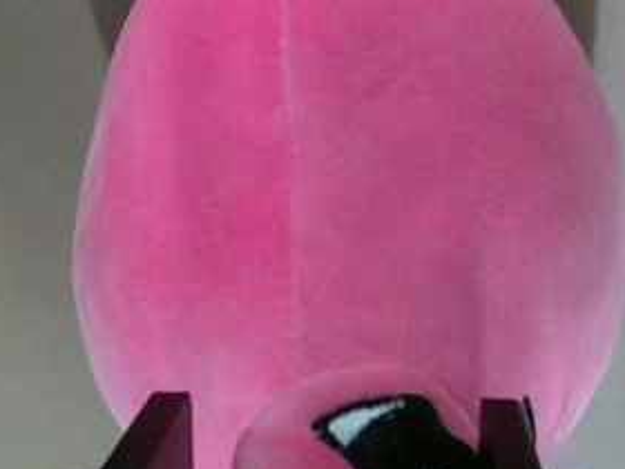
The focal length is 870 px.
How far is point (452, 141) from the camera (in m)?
0.156
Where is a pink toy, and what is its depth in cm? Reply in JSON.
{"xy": [351, 219], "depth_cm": 14.9}
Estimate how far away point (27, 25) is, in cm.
26.1
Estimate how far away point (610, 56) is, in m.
0.252
